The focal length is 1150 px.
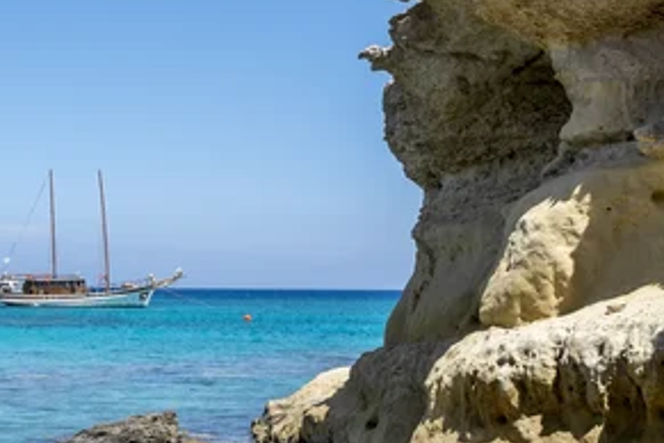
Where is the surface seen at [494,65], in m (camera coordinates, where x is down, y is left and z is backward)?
(-2.14, -2.21, -16.16)

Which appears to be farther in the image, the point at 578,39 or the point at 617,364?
the point at 578,39

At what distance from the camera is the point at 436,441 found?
11.0 meters

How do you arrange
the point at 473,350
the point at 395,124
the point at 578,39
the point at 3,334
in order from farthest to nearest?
the point at 3,334 → the point at 395,124 → the point at 578,39 → the point at 473,350

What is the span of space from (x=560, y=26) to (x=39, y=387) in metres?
28.4

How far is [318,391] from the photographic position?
2281cm

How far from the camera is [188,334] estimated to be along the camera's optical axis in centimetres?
7000

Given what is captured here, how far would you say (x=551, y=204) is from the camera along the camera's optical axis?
11751mm

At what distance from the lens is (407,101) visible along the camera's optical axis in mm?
18041

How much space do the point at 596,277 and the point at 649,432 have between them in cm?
268

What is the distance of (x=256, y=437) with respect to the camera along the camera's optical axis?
964 inches

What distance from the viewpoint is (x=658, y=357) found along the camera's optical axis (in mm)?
8772

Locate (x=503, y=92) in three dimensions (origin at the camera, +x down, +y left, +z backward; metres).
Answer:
(-1.80, -2.38, -16.44)

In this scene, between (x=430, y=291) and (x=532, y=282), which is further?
(x=430, y=291)

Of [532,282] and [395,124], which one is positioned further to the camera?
[395,124]

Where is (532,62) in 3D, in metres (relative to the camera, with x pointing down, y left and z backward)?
(-2.15, -2.71, -16.01)

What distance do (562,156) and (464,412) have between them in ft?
11.5

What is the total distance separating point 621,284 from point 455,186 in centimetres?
654

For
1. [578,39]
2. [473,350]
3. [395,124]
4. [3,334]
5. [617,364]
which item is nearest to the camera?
[617,364]

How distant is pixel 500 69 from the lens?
16.2 m

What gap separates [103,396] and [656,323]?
27.7 metres

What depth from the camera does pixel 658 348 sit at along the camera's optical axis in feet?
28.9

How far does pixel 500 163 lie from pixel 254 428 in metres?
11.0
